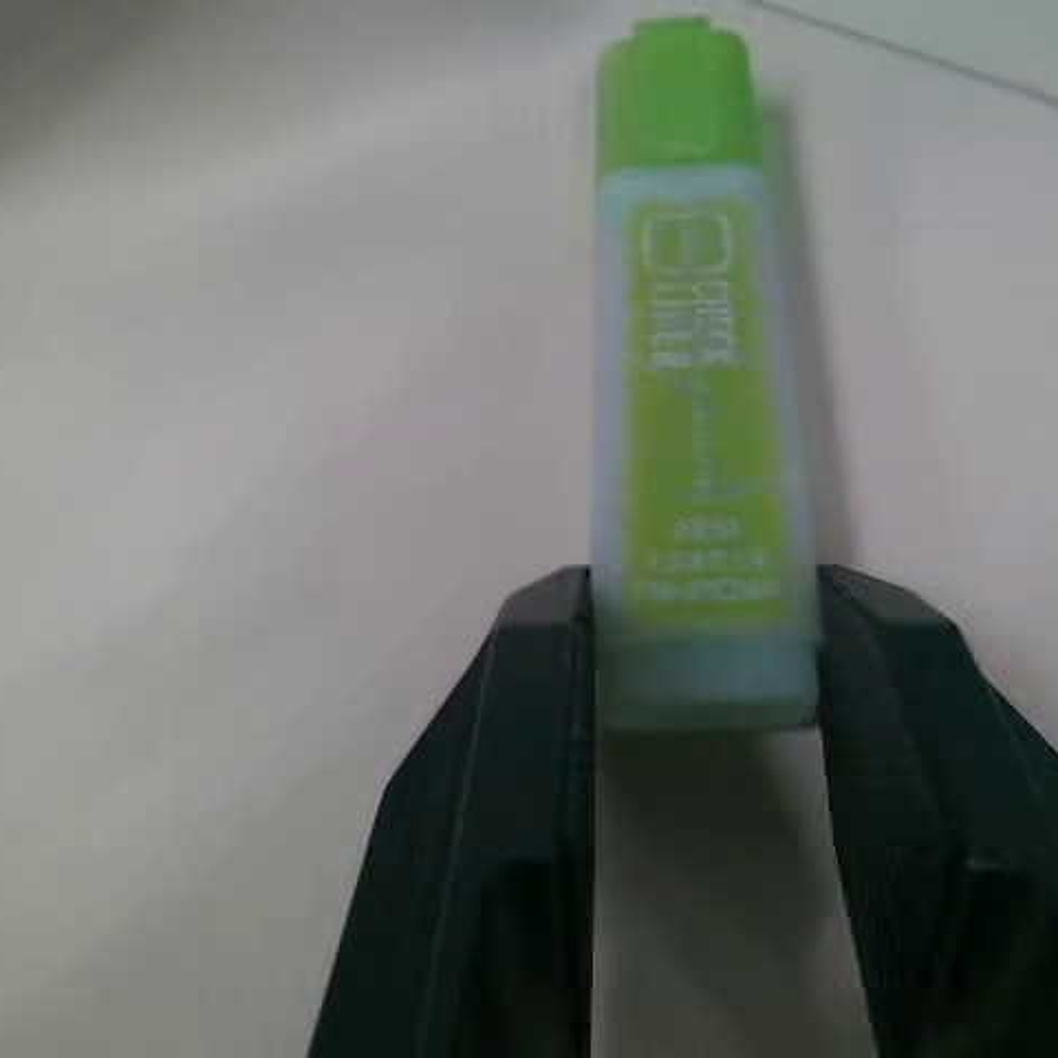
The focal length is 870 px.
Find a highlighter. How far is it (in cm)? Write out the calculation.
Pixel: (693, 375)
Edge pixels: (595, 379), (789, 369)
Size in the image = √((789 − 595)² + (379 − 369)²) = 194 px
Actual size ≈ 2.2 cm
Depth = focal length × actual size ÷ size in the image = 870 × 2.2 ÷ 194 = 9.9 cm
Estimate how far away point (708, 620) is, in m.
0.086
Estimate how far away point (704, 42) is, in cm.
12.7
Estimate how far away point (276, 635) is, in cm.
10.4
